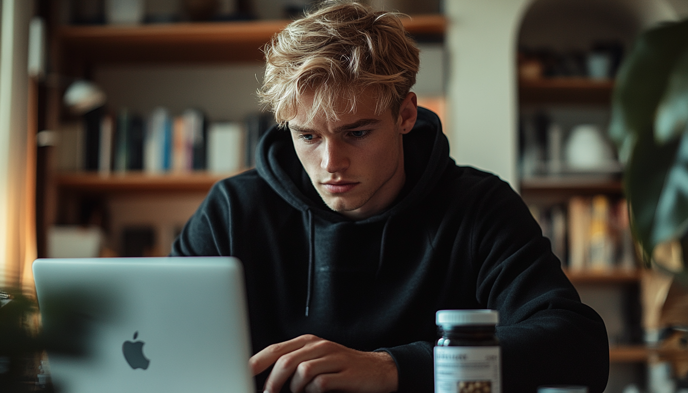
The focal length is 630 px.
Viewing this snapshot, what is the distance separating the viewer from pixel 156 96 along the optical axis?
2822 millimetres

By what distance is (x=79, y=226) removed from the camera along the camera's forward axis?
2.71m

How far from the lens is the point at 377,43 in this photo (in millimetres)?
1248

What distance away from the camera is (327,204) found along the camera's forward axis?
129 cm

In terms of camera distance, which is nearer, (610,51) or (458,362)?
(458,362)

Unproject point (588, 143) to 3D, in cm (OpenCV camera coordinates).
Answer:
(100, -22, 258)

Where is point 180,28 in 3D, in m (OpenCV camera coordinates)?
(-0.66, -0.68, 2.56)

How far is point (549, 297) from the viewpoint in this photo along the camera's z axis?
3.48 ft

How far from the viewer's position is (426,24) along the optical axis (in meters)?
2.54

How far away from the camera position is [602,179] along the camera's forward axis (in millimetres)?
2582

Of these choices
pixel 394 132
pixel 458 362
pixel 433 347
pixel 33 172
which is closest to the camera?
pixel 458 362

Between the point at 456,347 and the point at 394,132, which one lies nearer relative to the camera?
the point at 456,347

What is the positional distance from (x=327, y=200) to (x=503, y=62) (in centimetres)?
153

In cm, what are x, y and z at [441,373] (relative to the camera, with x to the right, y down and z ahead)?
(10, 18, 65)

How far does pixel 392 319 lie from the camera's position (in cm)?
125

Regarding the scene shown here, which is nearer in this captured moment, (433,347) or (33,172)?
(433,347)

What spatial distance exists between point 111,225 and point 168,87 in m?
0.66

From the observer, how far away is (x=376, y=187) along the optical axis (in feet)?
4.21

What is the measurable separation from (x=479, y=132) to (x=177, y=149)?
1224 mm

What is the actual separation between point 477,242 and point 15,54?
1961 mm

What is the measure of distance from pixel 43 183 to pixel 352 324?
5.69ft

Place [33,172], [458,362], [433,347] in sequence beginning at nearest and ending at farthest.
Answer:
[458,362] → [433,347] → [33,172]

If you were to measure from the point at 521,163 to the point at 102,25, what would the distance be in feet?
6.01
